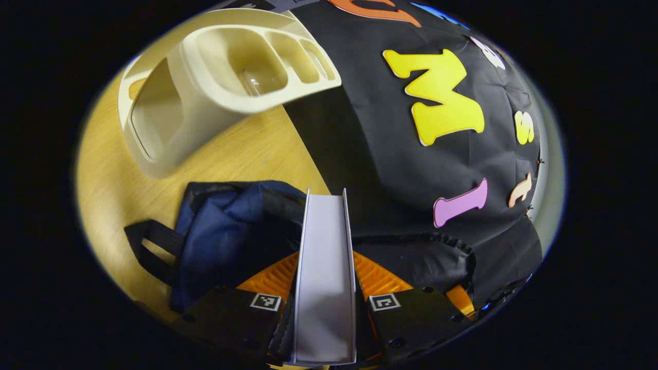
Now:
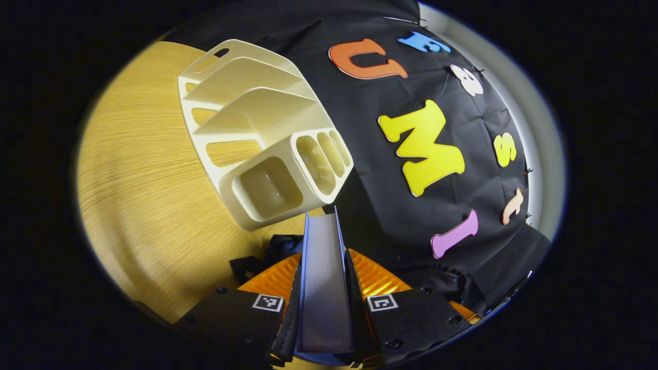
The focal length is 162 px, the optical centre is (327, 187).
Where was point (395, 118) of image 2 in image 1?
[404, 55]
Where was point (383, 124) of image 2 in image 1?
[389, 58]
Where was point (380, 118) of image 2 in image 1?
[386, 52]
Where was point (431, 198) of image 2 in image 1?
[441, 151]
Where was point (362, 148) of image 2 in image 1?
[359, 78]
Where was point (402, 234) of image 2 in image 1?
[401, 189]
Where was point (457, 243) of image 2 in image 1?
[462, 213]
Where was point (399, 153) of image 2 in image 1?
[407, 91]
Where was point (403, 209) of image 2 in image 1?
[407, 158]
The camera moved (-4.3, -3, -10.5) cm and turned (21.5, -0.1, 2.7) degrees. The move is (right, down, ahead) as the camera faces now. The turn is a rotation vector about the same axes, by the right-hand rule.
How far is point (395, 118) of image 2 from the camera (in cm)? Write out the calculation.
Same point in image 1: (404, 55)
Lens distortion: too large to triangulate
Estimated depth ≈ 49.6 cm
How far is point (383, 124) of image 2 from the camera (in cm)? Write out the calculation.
Same point in image 1: (389, 58)
Lens distortion: too large to triangulate
Estimated depth ≈ 50.4 cm
